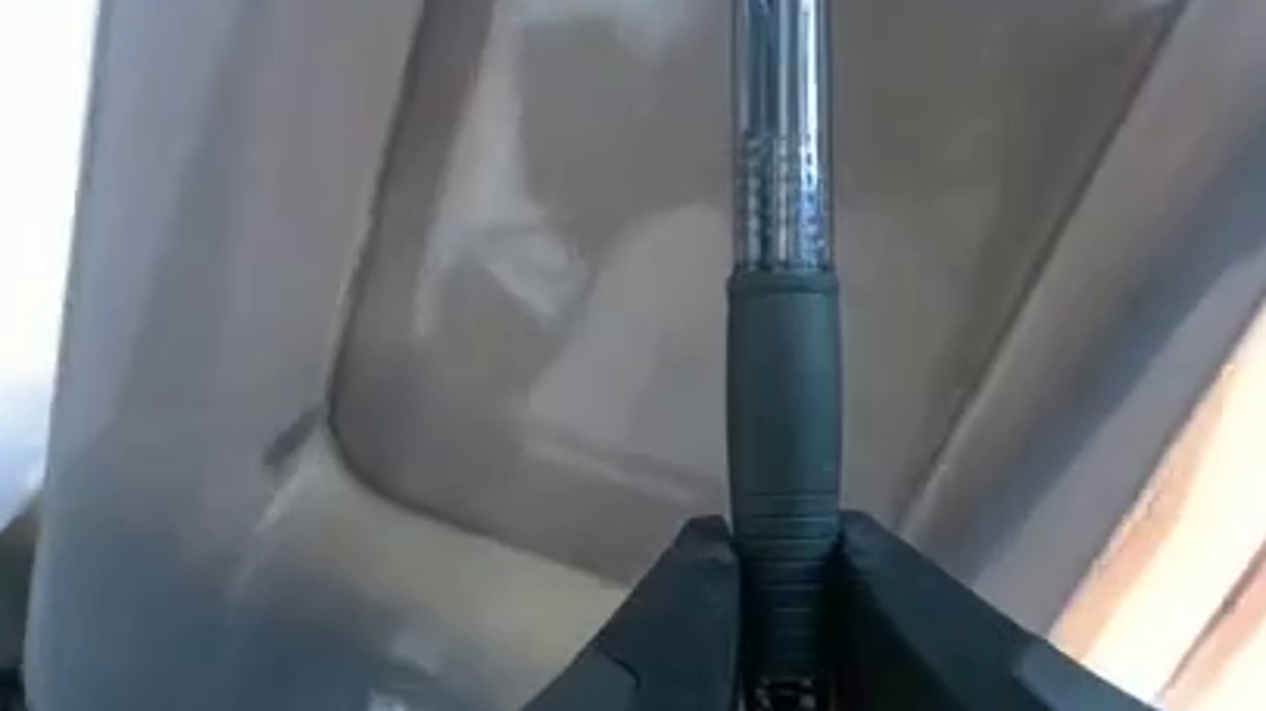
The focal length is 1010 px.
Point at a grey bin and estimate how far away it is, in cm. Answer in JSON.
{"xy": [615, 285], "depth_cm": 19.8}
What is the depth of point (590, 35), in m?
0.179
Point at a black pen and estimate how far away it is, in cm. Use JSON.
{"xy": [774, 226], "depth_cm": 10.1}
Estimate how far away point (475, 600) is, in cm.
22.8
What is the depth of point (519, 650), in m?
0.230
